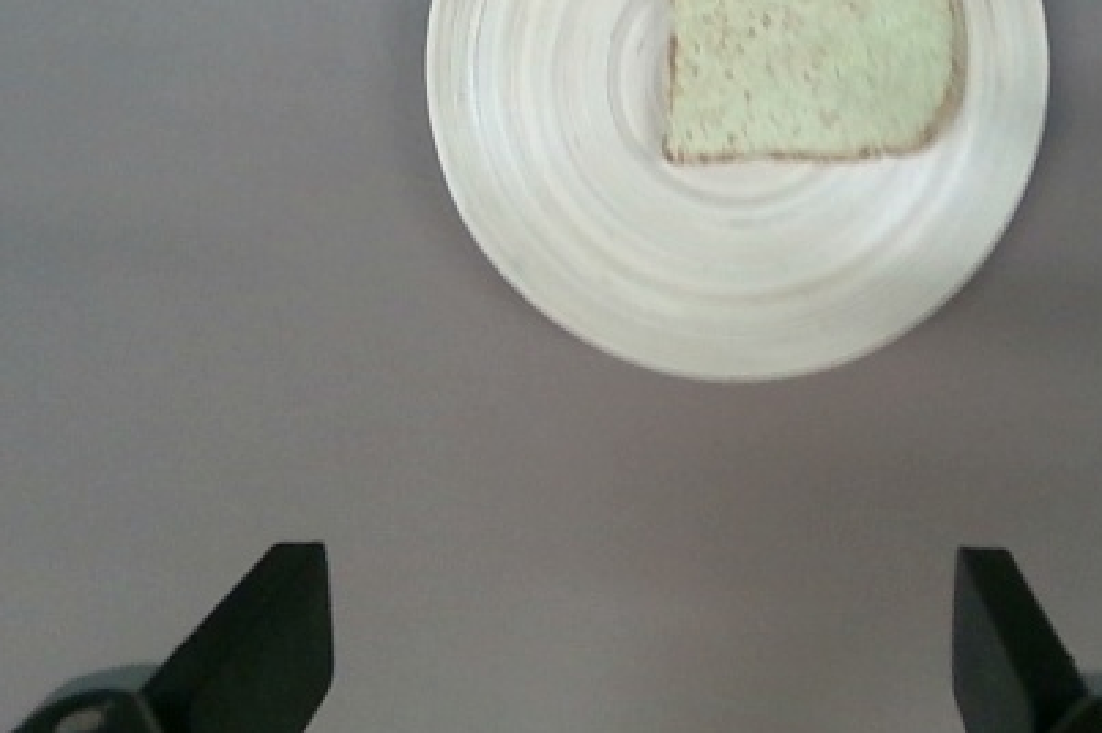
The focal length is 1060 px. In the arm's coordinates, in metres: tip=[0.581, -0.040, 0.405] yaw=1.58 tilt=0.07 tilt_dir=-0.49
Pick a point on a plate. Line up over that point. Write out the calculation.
Plate: at (704, 272)
Going straight down, the gripper lands at: (715, 214)
Error right in the picture ≈ -0.006 m
Error up in the picture ≈ -0.030 m
Picture right, in the arm's axes = (cos(yaw), sin(yaw)) = (cos(1.58), sin(1.58)) = (-0.009, 1.000)
Picture up, in the arm's axes = (-sin(yaw), cos(yaw)) = (-1.000, -0.009)
Move = error right × picture right + error up × picture up = -0.006 × (-0.009, 1.000) + (-0.030) × (-1.000, -0.009) = (0.030, -0.006) m
Goal = tip + move = (0.581, -0.040) + (0.030, -0.006) = (0.611, -0.046) m
Distance to move = √(0.030² + (-0.006)²) = 0.031 m
Lined up before moving (within 0.02 m)? 0.031 ≥ 0.02, so no
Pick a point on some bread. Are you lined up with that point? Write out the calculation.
Bread: at (818, 47)
Going straight down, the gripper lands at: (715, 214)
Error right in the picture ≈ 0.053 m
Error up in the picture ≈ 0.085 m
Picture right, in the arm's axes = (cos(yaw), sin(yaw)) = (cos(1.58), sin(1.58)) = (-0.009, 1.000)
Picture up, in the arm's axes = (-sin(yaw), cos(yaw)) = (-1.000, -0.009)
Move = error right × picture right + error up × picture up = 0.053 × (-0.009, 1.000) + 0.085 × (-1.000, -0.009) = (-0.085, 0.052) m
Goal = tip + move = (0.581, -0.040) + (-0.085, 0.052) = (0.496, 0.012) m
Distance to move = √((-0.085)² + 0.052²) = 0.100 m
Lined up (within 0.02 m)? 0.100 ≥ 0.02, so no
